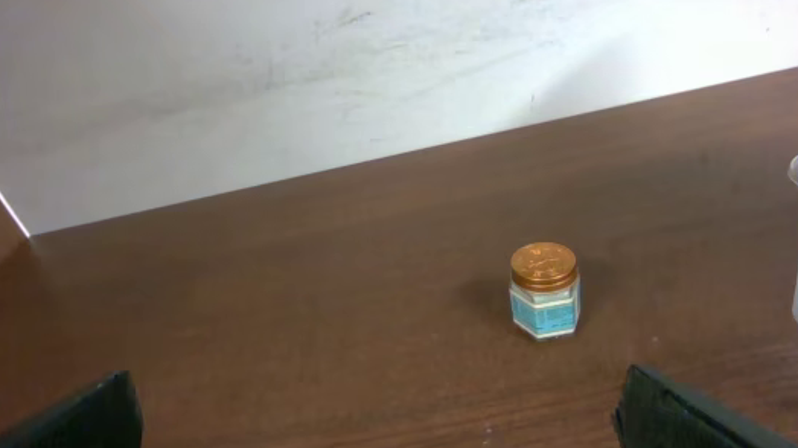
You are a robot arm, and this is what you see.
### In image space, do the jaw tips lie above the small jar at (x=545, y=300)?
No

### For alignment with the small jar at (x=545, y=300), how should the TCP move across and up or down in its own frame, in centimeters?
Right by 9.9 centimeters; down by 10.4 centimeters

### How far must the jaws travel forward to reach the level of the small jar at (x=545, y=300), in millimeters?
Around 177 millimeters

